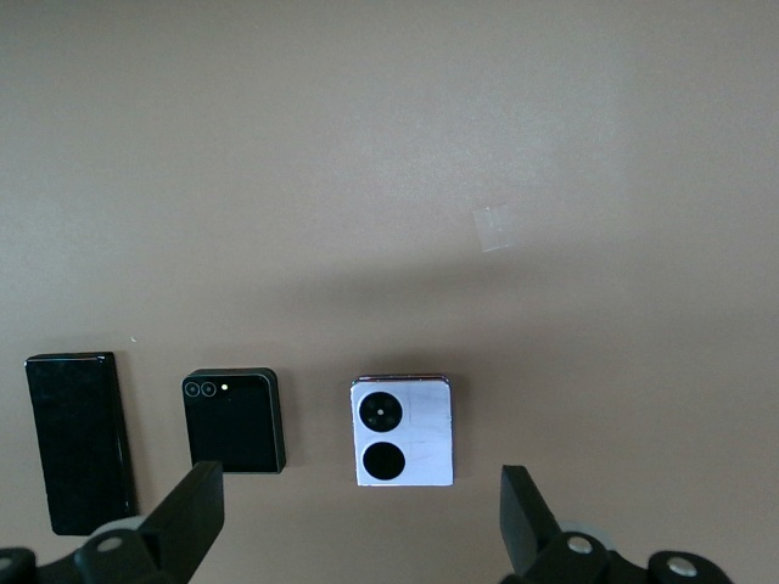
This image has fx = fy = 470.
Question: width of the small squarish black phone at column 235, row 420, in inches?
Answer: about 2.9 inches

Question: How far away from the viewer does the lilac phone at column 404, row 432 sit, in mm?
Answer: about 351 millimeters

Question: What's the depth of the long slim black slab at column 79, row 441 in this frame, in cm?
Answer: about 38.4 centimeters

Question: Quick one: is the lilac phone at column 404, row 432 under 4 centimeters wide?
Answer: no

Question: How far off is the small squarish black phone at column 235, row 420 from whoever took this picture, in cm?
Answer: about 36.3 centimeters

